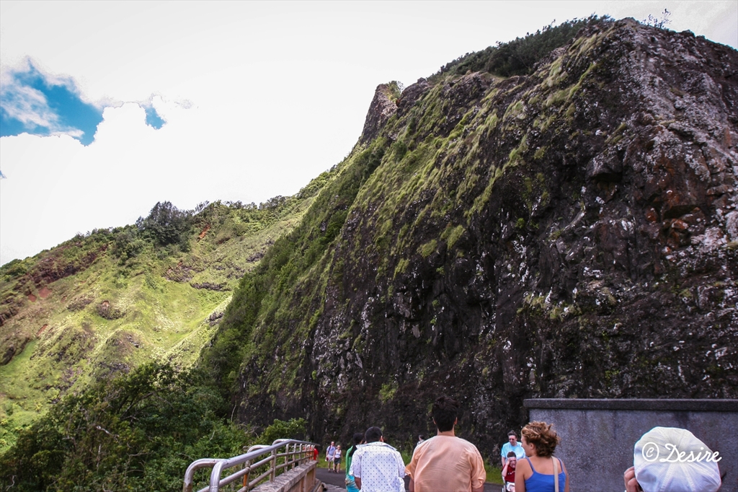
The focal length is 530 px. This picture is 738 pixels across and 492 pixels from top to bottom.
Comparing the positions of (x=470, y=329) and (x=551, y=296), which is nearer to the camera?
(x=551, y=296)

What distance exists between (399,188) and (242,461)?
82.7 ft

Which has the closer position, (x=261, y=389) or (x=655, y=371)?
(x=655, y=371)

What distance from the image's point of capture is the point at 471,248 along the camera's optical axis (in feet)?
58.5

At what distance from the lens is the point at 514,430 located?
13250 mm

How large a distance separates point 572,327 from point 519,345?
194 cm

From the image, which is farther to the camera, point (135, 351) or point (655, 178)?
point (135, 351)

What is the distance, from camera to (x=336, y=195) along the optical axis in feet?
145

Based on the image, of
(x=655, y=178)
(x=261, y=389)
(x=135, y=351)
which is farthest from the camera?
(x=135, y=351)

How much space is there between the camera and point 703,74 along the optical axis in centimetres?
1506

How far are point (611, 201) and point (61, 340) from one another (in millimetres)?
71215

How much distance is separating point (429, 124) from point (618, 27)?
61.9 ft

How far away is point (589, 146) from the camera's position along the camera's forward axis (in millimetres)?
14359

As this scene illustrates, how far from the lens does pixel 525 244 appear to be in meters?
15.3

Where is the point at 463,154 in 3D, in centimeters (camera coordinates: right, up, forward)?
(397, 385, 2222)

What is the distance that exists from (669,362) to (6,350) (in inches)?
3150

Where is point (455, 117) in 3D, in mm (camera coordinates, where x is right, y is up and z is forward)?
(5132, 7623, 31344)

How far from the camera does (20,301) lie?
78875mm

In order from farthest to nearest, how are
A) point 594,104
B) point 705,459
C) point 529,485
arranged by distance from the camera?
1. point 594,104
2. point 529,485
3. point 705,459

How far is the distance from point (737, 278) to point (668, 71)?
7478 mm

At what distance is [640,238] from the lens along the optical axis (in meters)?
12.0

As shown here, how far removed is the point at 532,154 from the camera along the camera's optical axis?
1619 cm

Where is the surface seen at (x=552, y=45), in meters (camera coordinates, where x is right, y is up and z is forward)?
(11.61, 12.70, 33.28)
